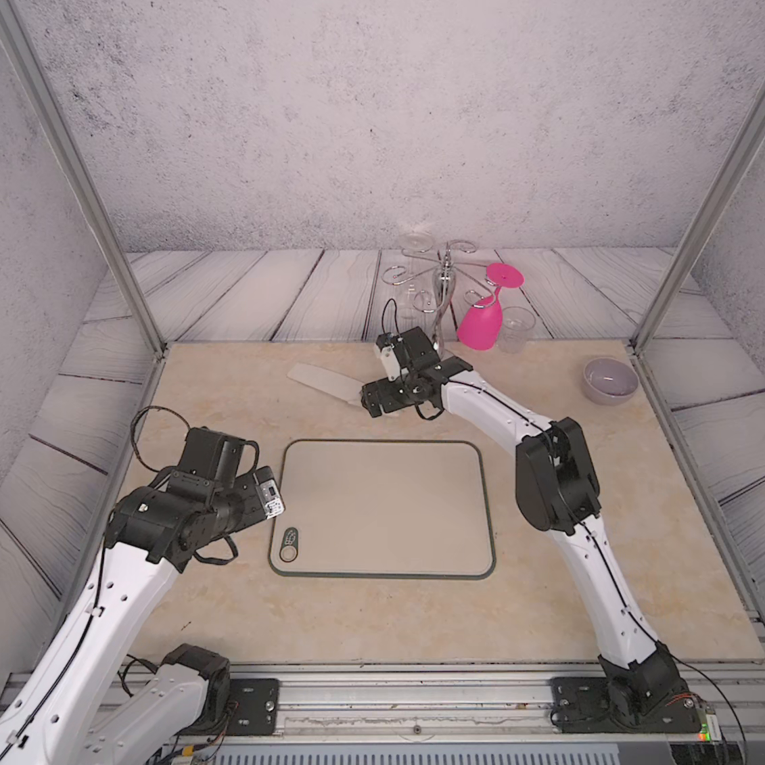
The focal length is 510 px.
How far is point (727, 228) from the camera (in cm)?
97.2
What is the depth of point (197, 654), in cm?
67.7
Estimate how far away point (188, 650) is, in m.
0.683
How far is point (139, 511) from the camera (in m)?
0.496
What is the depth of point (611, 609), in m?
0.647
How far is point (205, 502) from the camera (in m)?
0.547
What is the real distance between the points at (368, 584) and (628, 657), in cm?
39.5
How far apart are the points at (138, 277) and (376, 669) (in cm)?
92.0
